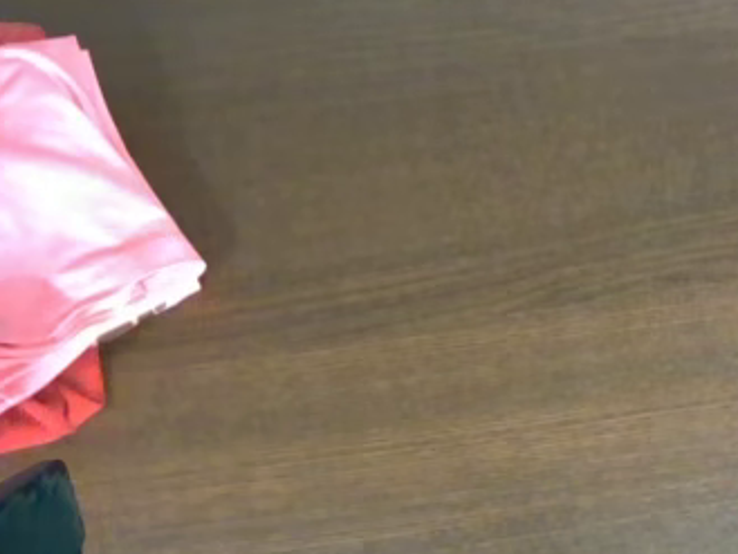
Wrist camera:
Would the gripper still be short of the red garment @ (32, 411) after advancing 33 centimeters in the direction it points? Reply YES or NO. NO
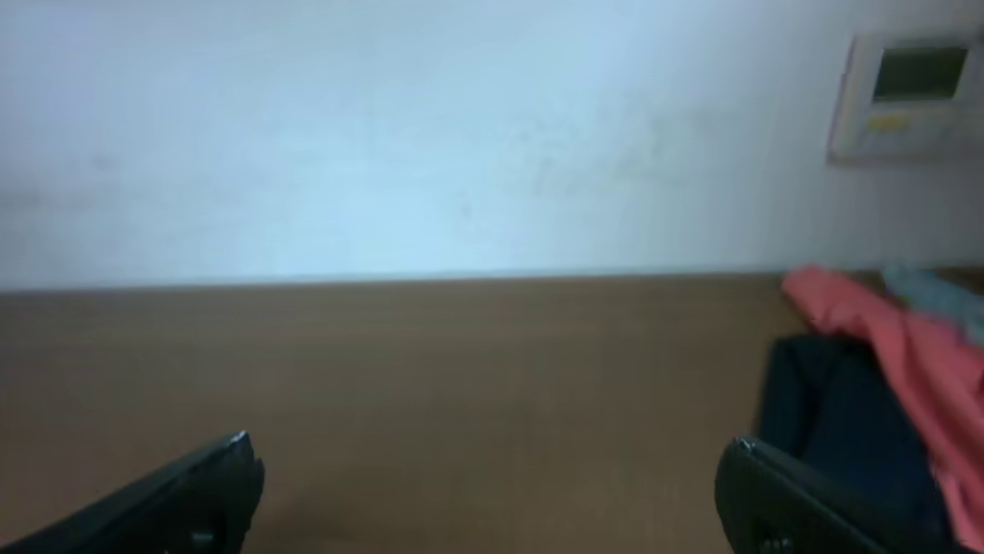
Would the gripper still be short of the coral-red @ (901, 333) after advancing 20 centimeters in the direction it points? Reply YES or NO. YES
